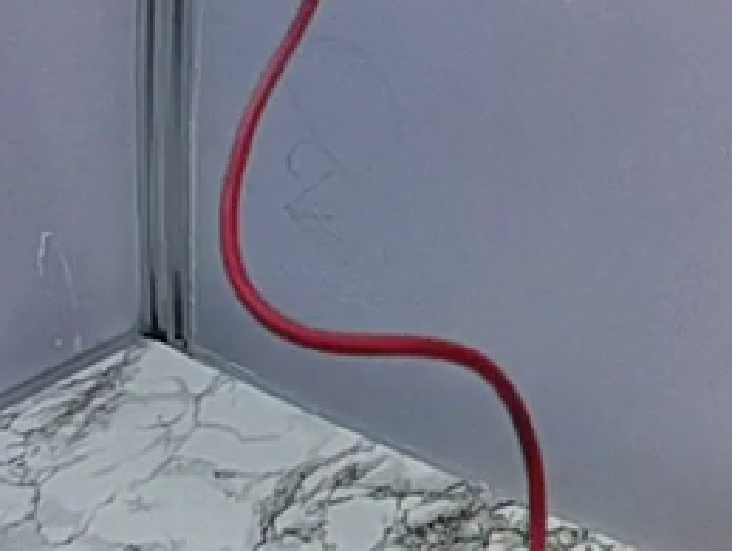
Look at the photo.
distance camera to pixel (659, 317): 21.5 inches
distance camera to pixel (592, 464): 23.8 inches
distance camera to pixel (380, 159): 24.8 inches
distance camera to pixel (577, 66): 20.8 inches
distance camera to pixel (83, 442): 24.0 inches
